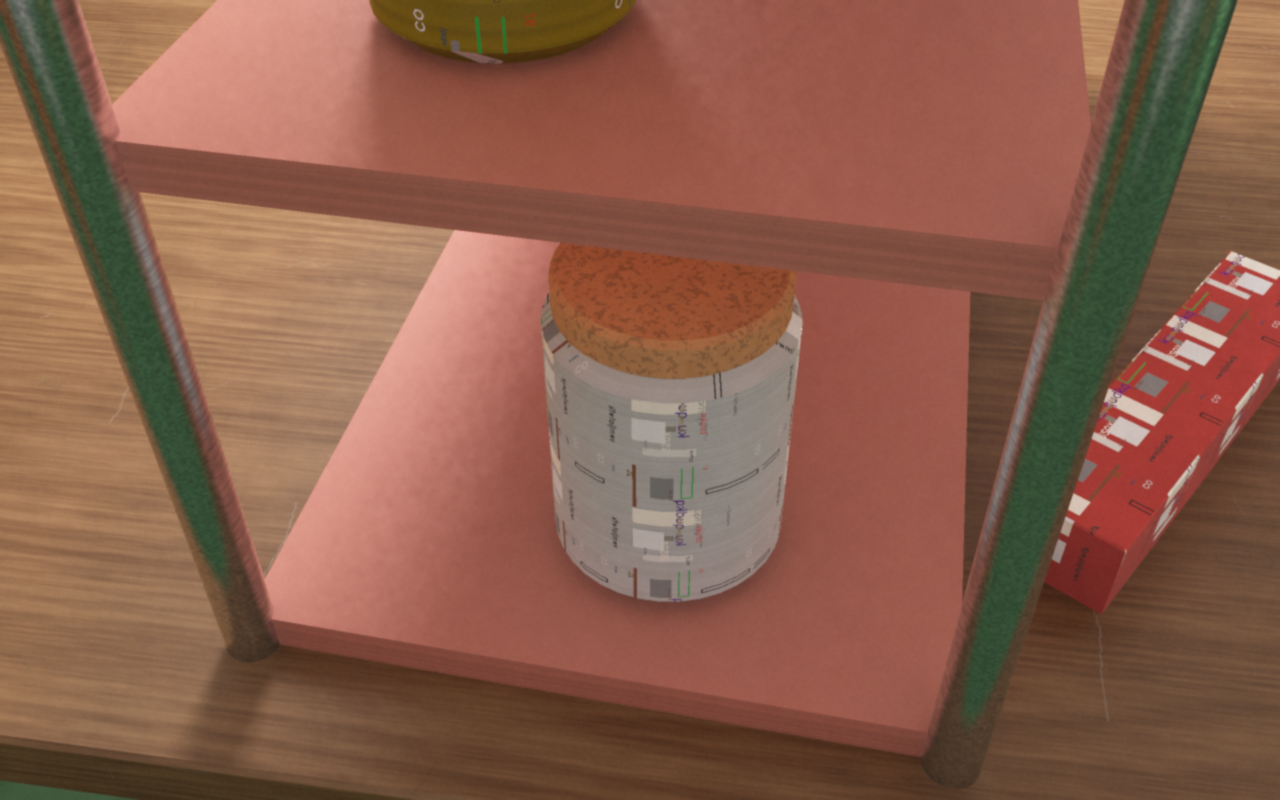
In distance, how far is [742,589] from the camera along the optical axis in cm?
45.4

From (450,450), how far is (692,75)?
0.22 metres

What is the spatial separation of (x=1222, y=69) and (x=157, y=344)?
0.66m

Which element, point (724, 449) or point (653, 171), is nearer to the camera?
point (653, 171)

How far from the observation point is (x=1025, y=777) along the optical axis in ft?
1.36

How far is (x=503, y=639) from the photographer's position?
0.44 m

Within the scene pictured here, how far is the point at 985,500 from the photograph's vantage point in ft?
1.66

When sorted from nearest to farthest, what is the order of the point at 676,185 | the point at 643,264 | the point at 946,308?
the point at 676,185
the point at 643,264
the point at 946,308

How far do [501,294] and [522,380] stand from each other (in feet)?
0.20

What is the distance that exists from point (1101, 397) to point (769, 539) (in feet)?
0.56

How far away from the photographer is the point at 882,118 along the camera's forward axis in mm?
321

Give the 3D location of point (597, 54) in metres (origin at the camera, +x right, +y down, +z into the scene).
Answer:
(-0.012, -0.095, 0.347)

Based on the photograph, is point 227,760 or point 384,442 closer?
point 227,760

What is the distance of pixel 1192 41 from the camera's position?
234 mm

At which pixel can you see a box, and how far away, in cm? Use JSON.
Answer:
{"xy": [1169, 426], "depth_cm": 48.4}

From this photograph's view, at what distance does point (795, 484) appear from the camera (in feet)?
1.61

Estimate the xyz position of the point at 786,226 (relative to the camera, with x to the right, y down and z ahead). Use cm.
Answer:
(3.4, -4.0, 29.1)

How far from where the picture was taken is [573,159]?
0.31 meters
